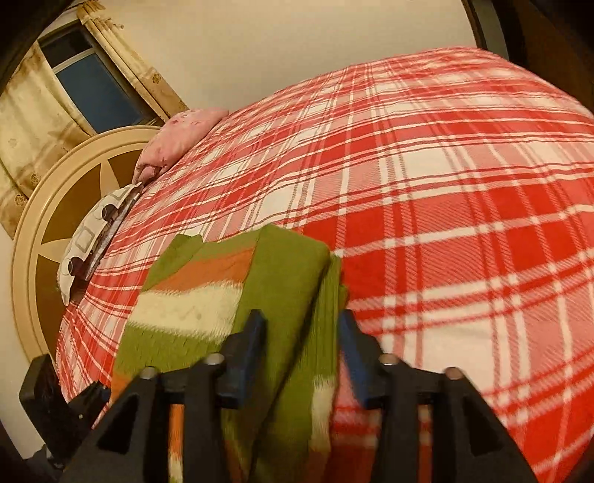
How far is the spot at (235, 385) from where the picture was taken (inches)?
That's 2.7 inches.
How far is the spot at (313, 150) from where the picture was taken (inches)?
That's 11.1 inches.
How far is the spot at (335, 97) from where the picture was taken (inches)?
That's 17.1 inches.
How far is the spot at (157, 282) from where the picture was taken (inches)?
That's 8.0 inches.
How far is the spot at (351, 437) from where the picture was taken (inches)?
That's 3.6 inches.
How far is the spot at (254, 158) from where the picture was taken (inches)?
That's 14.9 inches.
